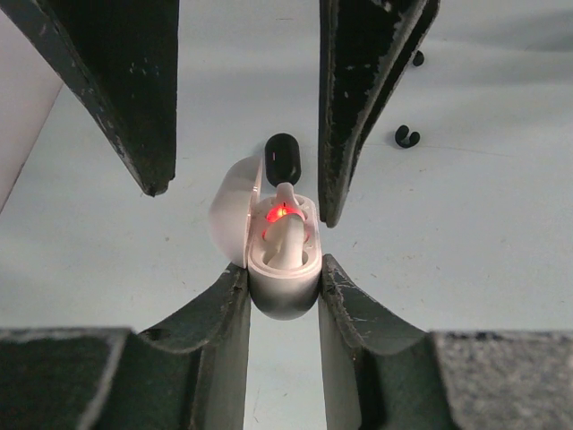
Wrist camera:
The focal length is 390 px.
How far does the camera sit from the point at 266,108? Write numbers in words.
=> forty-eight centimetres
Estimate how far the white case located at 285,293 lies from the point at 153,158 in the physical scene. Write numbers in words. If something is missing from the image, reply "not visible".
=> seven centimetres
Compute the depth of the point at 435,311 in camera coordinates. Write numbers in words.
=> thirty-six centimetres
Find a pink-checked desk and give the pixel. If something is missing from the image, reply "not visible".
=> not visible
